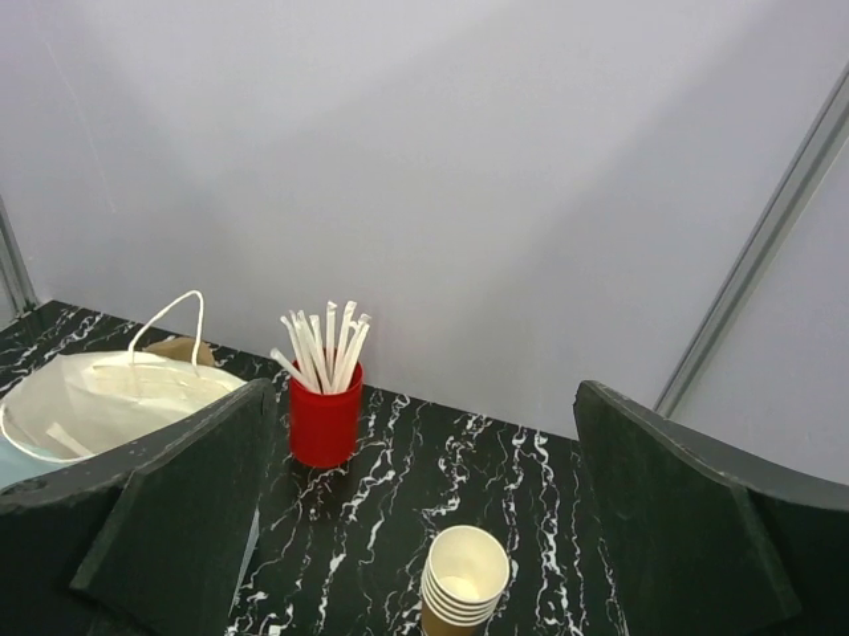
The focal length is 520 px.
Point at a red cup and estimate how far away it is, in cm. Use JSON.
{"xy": [323, 420], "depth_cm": 74.4}
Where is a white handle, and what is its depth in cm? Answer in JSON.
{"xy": [193, 292], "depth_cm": 84.9}
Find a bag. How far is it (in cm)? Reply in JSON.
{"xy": [89, 403], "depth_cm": 57.5}
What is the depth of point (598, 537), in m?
0.78
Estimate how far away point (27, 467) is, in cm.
45.3
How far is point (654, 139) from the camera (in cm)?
64.6
